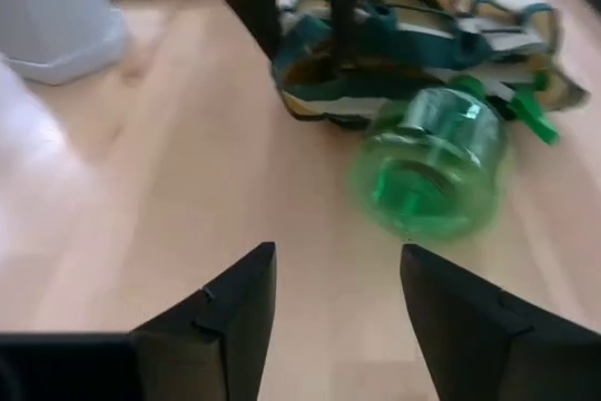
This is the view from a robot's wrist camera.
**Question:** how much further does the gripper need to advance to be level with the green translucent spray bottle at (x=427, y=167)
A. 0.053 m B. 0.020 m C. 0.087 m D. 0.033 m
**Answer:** C

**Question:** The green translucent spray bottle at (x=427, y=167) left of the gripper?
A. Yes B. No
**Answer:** B

